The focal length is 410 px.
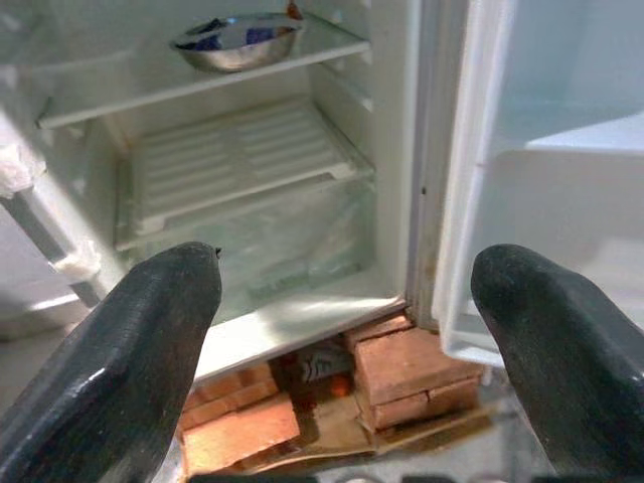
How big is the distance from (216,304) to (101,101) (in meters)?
0.440

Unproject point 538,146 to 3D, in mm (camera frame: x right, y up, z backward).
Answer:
(194, 86, -363)

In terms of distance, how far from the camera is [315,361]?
0.915m

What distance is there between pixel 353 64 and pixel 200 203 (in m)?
0.289

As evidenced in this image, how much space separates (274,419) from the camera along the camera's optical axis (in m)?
0.771

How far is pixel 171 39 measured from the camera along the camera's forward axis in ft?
1.663

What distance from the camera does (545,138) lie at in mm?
364

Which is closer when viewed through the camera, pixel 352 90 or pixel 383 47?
pixel 383 47

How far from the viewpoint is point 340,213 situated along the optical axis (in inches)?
26.34

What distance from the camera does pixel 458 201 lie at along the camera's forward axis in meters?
0.426

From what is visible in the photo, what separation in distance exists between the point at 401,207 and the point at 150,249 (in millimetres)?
363

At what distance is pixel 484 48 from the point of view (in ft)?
1.024

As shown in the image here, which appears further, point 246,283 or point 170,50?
point 246,283

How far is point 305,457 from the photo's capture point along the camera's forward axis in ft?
2.375

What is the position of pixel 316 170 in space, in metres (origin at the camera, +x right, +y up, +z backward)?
(-0.010, 0.106, -0.603)

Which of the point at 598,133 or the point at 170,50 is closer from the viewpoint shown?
the point at 598,133

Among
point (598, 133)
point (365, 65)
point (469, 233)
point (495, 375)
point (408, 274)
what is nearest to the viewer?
point (598, 133)

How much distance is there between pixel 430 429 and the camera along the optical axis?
751 mm

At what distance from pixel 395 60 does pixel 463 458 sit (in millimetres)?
702

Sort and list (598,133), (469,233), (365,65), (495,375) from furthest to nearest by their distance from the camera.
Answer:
(495,375) > (365,65) > (469,233) > (598,133)

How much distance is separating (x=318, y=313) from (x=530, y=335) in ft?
2.140

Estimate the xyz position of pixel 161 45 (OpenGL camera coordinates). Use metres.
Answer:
(-0.179, 0.219, -0.452)

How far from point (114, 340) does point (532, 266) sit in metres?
0.076
